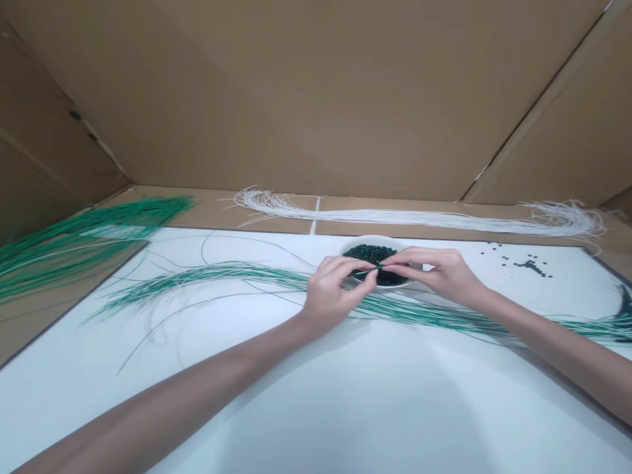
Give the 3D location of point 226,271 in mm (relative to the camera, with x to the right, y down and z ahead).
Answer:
(-127, 65, 313)

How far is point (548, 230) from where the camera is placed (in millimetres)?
365

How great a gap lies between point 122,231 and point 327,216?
347mm

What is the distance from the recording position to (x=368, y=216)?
1.342ft

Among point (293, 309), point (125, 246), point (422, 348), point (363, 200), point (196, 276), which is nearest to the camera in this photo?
point (422, 348)

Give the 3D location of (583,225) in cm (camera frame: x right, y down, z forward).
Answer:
(53.8, -3.1, 36.8)

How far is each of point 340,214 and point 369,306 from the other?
23.6cm

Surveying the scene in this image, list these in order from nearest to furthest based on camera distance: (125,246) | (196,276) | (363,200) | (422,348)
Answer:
1. (422,348)
2. (196,276)
3. (125,246)
4. (363,200)

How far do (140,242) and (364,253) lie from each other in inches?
14.15

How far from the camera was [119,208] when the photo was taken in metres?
0.418

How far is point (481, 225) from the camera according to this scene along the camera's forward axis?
37.5 centimetres

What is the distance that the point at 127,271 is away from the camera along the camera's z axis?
0.323 m

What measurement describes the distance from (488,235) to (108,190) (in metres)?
0.775

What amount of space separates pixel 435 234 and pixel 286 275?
279 mm

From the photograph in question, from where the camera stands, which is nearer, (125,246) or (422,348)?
(422,348)

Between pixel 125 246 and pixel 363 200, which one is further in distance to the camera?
pixel 363 200

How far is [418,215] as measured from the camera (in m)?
0.404

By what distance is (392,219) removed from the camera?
1.290ft

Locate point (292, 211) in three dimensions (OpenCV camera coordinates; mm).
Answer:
(-47, -67, 428)

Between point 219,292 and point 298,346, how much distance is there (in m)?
0.145

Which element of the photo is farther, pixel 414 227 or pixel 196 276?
pixel 414 227

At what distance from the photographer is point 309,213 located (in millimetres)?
420

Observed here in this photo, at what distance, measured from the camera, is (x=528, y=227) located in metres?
0.371
